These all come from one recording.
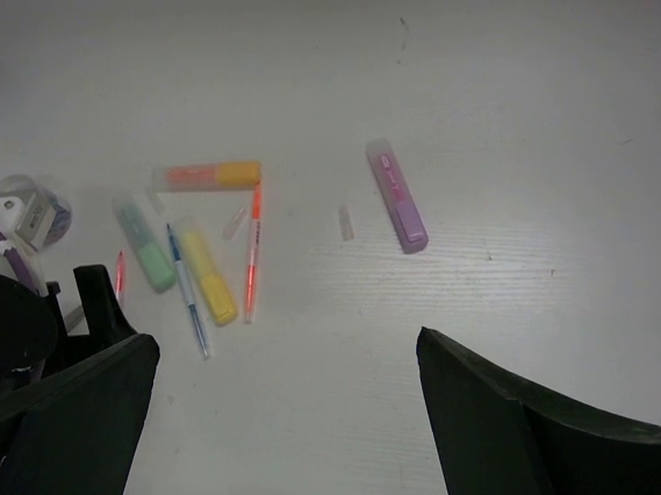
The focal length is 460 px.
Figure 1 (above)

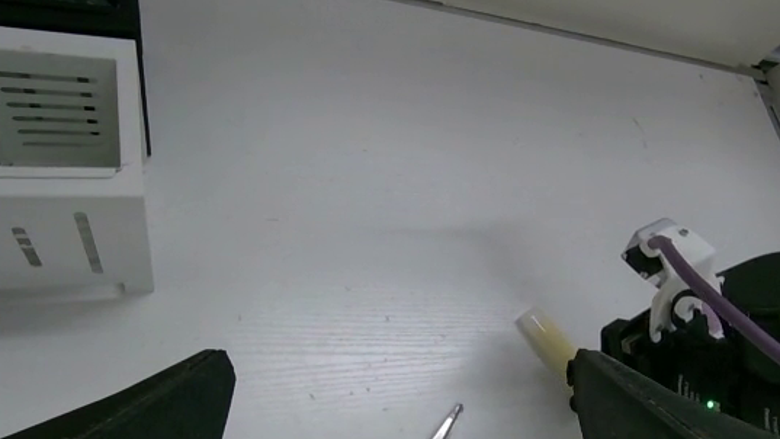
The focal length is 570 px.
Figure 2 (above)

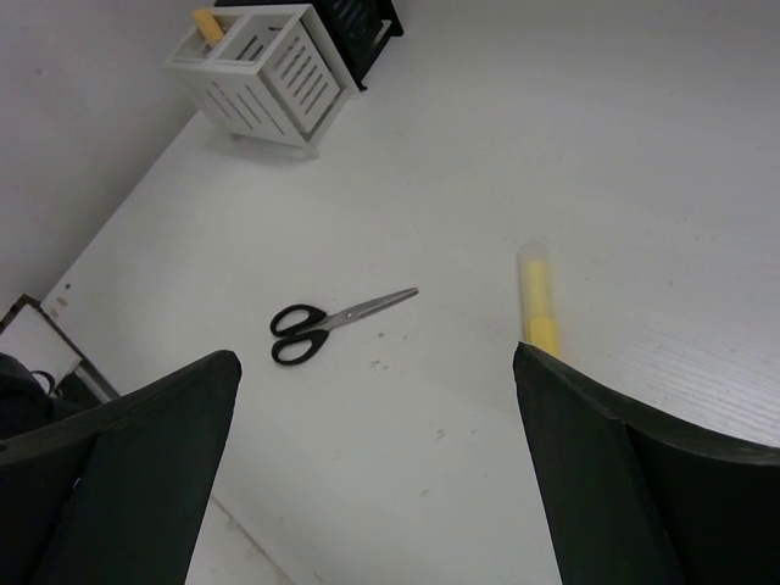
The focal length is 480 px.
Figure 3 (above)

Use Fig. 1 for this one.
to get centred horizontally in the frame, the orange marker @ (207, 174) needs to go right.
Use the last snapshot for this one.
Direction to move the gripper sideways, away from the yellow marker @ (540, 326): left.
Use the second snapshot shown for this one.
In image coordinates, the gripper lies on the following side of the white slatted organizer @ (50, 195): right.
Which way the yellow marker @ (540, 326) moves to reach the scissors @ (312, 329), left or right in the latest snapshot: left.
